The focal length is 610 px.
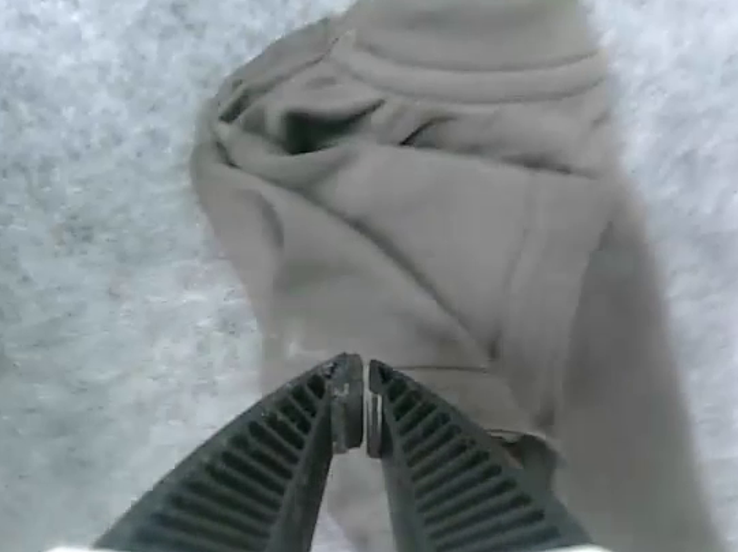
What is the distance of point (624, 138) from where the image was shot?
6.91 inches

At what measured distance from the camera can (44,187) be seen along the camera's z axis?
17.3 centimetres

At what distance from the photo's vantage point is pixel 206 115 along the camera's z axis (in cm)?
16.9

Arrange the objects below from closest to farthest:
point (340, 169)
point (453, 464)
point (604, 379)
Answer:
1. point (453, 464)
2. point (340, 169)
3. point (604, 379)

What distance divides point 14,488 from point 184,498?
0.141 metres

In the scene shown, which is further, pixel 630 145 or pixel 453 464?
pixel 630 145

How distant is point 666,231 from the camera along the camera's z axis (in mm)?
183

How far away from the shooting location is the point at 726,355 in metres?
0.195

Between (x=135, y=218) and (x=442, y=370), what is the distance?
0.097 meters

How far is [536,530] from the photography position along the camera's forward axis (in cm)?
8.3

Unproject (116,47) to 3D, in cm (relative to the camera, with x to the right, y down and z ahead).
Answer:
(-6.5, -6.0, 16.4)

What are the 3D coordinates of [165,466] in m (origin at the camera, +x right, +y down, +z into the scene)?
(-0.063, 0.060, 0.197)

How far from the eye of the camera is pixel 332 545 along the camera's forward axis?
0.666 feet

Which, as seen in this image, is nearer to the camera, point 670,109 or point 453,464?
point 453,464

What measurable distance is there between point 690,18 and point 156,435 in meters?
0.199

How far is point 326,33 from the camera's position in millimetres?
161

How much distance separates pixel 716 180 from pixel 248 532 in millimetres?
167
